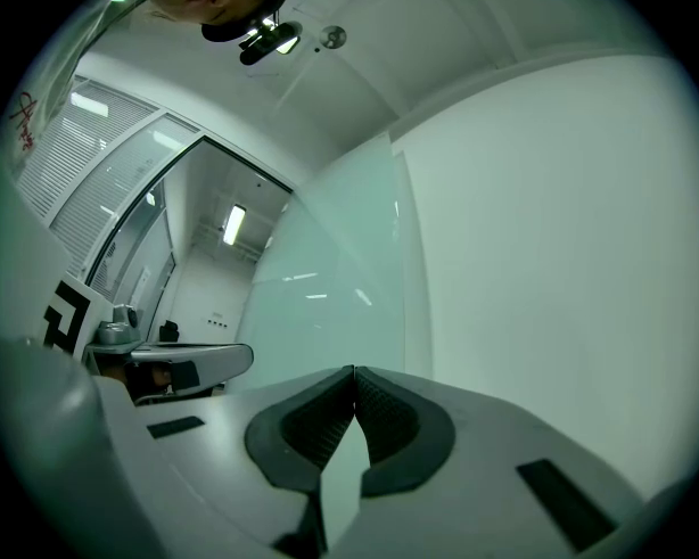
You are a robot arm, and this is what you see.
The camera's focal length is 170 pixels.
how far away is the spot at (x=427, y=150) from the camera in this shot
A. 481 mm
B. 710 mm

B

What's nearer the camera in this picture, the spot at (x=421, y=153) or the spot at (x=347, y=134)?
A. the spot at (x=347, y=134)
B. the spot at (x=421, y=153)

B

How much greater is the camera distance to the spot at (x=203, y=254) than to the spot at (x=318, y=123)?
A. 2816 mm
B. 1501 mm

B

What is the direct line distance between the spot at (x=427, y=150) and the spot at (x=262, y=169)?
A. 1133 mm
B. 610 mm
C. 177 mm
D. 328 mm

A

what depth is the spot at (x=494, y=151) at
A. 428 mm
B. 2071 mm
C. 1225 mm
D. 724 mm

A

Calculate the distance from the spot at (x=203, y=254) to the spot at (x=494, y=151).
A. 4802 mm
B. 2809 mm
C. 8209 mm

A

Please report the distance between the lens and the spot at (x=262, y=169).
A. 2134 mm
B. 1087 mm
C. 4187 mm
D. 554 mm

B

